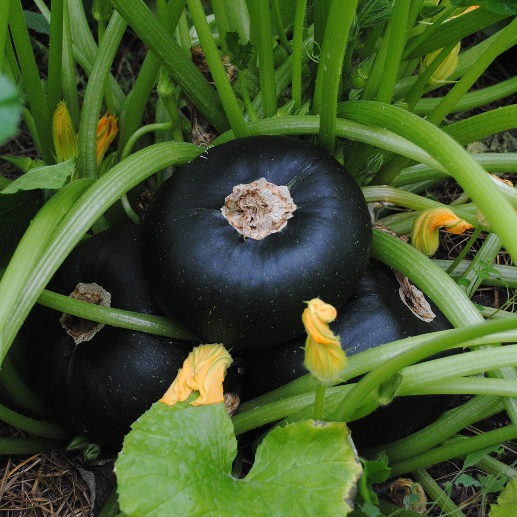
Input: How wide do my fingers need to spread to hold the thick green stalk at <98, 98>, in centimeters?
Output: 2 centimeters
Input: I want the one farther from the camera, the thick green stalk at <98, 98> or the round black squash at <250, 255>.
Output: the thick green stalk
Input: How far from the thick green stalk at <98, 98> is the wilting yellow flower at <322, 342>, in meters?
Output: 0.43 meters
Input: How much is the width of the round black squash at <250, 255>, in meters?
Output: 0.21 meters
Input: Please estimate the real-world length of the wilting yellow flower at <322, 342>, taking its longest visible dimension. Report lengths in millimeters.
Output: 61 millimeters
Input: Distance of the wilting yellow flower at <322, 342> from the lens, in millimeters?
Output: 585 millimeters
